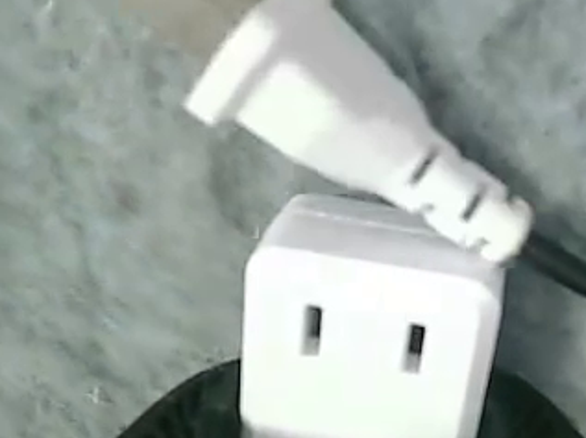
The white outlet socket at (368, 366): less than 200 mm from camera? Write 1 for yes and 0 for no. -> 1
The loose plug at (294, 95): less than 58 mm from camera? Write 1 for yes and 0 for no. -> 0
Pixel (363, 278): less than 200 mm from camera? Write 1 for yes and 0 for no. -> 1
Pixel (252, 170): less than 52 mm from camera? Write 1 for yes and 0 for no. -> 0
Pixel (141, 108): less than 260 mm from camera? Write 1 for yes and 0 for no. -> 1
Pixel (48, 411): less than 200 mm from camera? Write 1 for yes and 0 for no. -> 1
